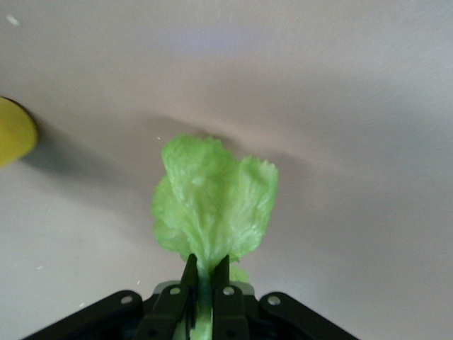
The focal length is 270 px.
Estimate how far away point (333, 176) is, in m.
0.216
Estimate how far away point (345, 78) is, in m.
0.180
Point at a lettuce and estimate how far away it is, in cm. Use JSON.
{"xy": [213, 205], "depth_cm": 15.0}
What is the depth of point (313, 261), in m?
0.262
